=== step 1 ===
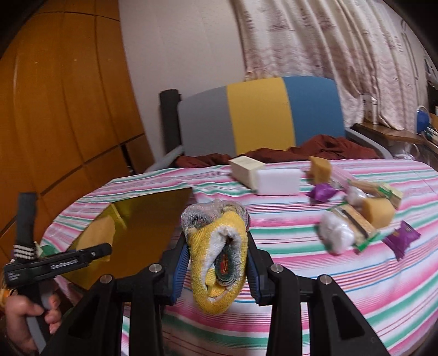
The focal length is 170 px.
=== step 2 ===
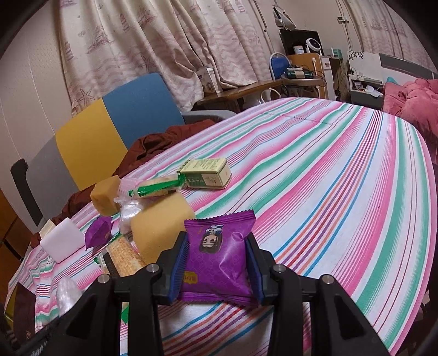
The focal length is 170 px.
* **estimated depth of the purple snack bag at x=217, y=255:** 101 millimetres.
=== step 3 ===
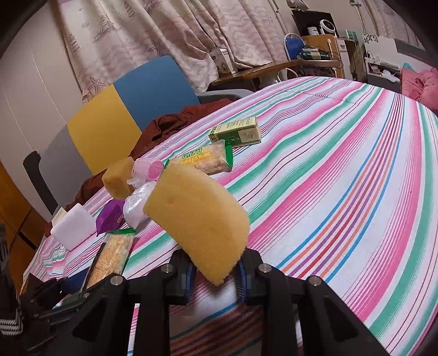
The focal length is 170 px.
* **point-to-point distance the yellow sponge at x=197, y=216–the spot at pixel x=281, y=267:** 70 millimetres.
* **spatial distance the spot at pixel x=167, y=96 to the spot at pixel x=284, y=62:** 745 millimetres.
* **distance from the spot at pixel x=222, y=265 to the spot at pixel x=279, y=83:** 573 millimetres.
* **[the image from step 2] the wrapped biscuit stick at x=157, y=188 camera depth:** 177 millimetres.
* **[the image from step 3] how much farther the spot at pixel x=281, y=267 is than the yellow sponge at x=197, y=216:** 25 millimetres.
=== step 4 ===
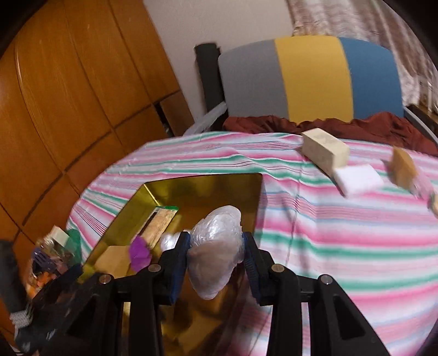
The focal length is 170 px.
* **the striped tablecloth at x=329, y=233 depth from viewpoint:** 190 millimetres.
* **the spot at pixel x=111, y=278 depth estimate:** 64 millimetres.
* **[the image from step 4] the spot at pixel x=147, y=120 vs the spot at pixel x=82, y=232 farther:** The spot at pixel x=147, y=120.
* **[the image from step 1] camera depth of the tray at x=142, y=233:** 350 millimetres.
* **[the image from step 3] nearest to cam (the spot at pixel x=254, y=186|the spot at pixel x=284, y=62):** The spot at pixel x=254, y=186.
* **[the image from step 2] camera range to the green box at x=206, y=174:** 218 millimetres.
